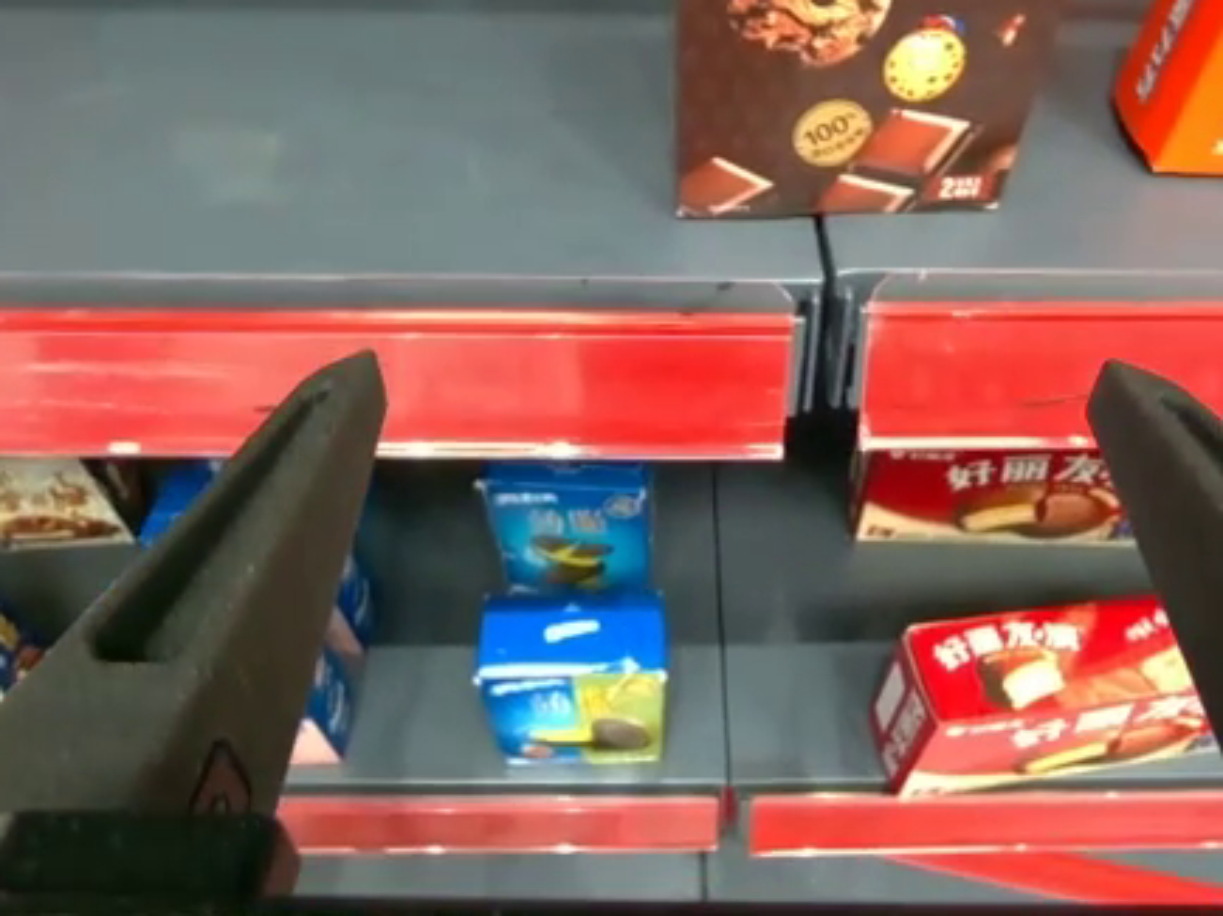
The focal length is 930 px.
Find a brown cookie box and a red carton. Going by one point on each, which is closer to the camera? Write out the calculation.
Brown cookie box: pixel (866, 15), depth ≈ 20.8 cm
Red carton: pixel (1035, 694), depth ≈ 46.3 cm
Comparison: 20.8 < 46.3
Closer to the camera: brown cookie box
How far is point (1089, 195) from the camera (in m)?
0.26
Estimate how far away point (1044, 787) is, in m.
0.53
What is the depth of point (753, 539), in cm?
64.0
